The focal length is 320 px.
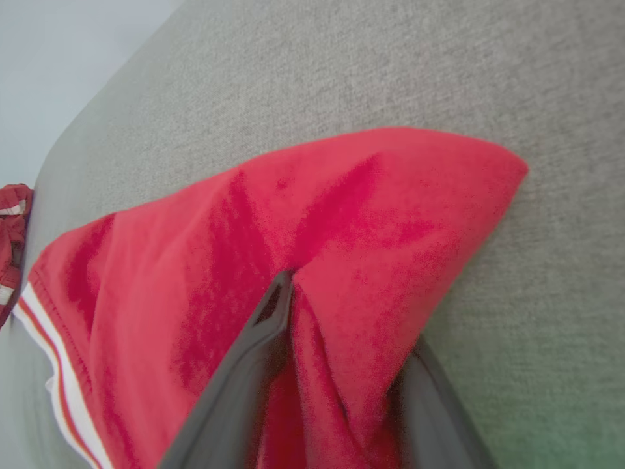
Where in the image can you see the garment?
(343, 196)

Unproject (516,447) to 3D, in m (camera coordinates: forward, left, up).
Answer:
(0.079, -0.053, -0.056)

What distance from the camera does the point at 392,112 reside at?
0.382 ft

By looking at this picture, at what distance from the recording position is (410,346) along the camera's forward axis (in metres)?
0.08

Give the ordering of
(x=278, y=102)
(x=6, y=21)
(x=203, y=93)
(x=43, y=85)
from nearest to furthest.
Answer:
(x=278, y=102) → (x=203, y=93) → (x=6, y=21) → (x=43, y=85)

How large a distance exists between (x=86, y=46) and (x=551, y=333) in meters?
0.75

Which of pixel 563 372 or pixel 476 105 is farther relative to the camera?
pixel 476 105

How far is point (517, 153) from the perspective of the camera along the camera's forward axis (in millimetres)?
86

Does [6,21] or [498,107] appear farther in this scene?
[6,21]

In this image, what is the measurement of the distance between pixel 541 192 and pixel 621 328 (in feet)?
0.12

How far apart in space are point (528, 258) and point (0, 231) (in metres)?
0.54

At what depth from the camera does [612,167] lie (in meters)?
0.07

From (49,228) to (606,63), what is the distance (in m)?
0.45

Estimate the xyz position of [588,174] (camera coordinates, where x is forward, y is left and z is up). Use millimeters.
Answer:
(75, -71, 15)

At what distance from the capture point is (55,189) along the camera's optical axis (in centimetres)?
38.3

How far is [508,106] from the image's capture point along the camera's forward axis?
3.55 inches

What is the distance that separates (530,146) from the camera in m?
0.09

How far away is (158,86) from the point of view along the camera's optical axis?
24.9cm
